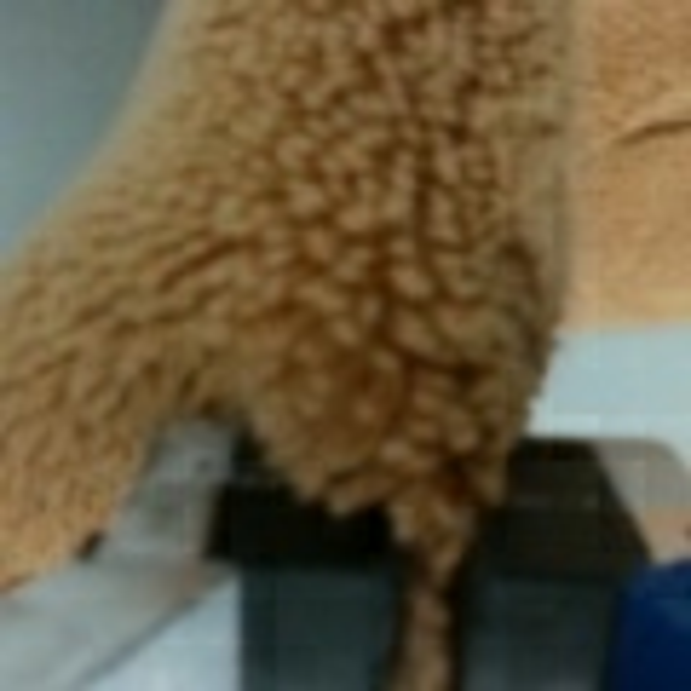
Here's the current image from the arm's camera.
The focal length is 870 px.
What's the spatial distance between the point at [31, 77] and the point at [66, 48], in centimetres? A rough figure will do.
1
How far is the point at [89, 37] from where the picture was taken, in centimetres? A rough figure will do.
17
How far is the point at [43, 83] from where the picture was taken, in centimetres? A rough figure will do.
18
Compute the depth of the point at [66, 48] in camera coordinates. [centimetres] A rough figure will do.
17
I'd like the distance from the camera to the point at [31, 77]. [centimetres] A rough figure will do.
18
